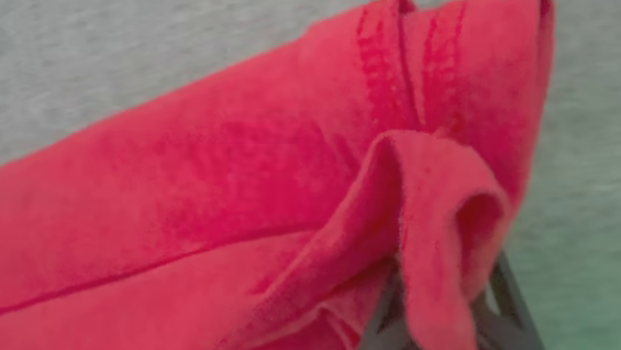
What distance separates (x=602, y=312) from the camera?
0.11 meters

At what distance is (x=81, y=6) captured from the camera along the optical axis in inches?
6.96

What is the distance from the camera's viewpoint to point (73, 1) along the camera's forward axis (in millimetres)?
179

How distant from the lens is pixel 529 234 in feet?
0.38

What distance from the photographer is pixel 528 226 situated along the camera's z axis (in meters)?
0.12

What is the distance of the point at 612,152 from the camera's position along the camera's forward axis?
11.0 cm

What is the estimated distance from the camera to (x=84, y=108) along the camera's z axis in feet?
0.55

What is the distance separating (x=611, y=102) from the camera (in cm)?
11.2

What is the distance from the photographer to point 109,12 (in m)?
0.17
